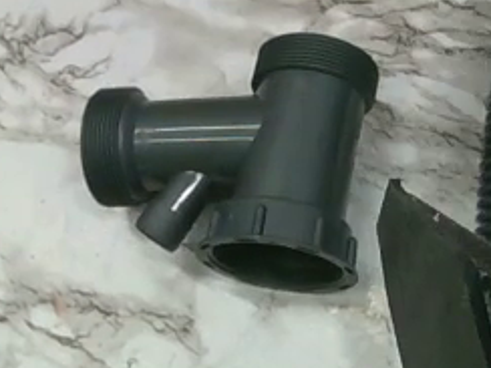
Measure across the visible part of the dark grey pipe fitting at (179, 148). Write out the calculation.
True span ≈ 12.2 cm
Endpoints: (82, 137), (352, 168)
Apparent span = √((352 - 82)² + (168 - 137)²) = 272 px
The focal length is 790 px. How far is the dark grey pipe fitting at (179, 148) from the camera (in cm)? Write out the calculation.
Distance = focal length × true span / apparent span = 790 × 12.2 / 272 = 35.4 cm
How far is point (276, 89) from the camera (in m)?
0.352
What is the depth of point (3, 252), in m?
0.410
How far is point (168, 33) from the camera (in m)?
0.438
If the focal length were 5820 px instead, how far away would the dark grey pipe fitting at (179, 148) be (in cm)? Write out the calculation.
Distance = focal length × true span / apparent span = 5820 × 12.2 / 272 = 261.0 cm
